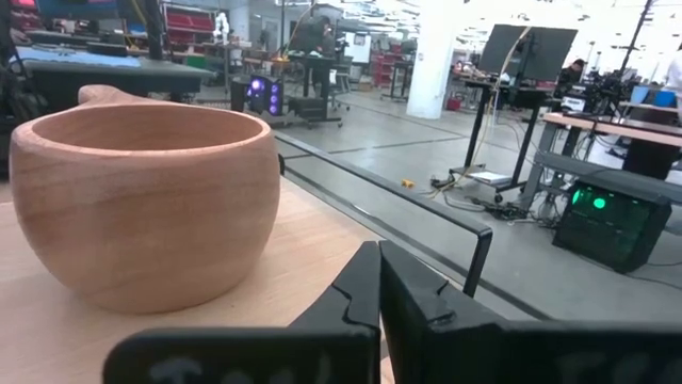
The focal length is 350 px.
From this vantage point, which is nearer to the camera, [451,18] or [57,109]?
[57,109]

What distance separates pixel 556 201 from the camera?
275.5 centimetres

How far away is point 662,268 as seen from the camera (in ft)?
7.202

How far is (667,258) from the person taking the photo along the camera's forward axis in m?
2.311

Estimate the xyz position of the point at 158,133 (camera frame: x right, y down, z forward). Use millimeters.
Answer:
(-89, -29, 167)

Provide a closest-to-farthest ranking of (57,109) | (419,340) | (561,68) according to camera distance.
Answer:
1. (419,340)
2. (57,109)
3. (561,68)

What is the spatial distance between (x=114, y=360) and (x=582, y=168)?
2774 mm

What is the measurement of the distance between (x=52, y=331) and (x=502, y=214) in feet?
9.404

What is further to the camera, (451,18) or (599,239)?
(451,18)

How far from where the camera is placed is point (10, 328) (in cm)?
11.5

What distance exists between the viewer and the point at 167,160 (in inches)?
4.00

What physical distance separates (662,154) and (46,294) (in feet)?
9.797

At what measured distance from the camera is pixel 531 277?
6.299 ft

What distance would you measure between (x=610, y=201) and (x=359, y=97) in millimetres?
3961

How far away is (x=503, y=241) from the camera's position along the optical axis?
228.1 centimetres

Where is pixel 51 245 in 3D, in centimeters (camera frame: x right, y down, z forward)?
(-9.0, 1.6, 10.6)

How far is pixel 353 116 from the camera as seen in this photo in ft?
16.694
